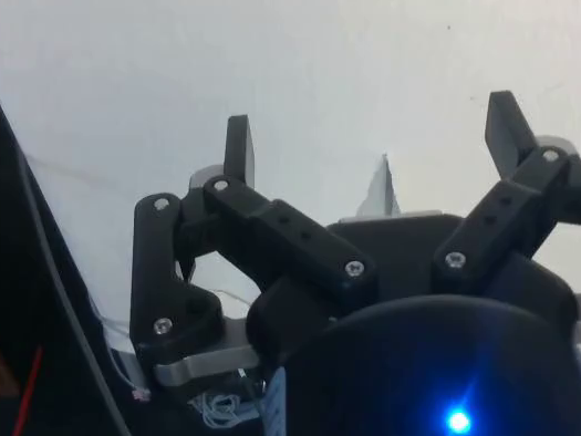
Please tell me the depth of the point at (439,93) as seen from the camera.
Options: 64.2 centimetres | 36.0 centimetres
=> 64.2 centimetres
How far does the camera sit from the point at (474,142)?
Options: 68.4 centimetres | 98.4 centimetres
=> 68.4 centimetres
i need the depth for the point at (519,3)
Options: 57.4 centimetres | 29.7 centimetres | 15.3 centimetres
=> 57.4 centimetres
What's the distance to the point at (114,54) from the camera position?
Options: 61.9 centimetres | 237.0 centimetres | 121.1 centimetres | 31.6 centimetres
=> 61.9 centimetres
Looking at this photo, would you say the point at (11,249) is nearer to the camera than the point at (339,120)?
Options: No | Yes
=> No
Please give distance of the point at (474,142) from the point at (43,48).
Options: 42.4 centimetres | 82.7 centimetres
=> 42.4 centimetres
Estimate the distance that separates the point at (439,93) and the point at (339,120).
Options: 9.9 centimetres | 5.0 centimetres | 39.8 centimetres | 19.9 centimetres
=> 9.9 centimetres
